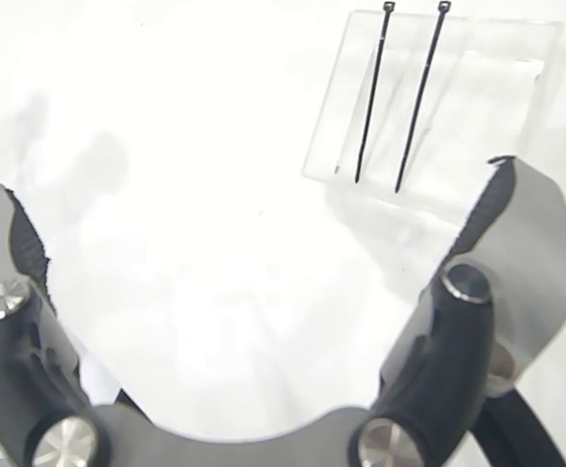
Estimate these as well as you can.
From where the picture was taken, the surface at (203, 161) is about 30.7 cm away.
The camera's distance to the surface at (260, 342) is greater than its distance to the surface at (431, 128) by 6.4 cm.
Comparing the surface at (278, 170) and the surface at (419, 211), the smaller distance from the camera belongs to the surface at (419, 211).
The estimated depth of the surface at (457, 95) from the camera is 21.8 cm.
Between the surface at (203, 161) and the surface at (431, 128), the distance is 16.3 cm.
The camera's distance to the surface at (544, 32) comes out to 19.6 cm.
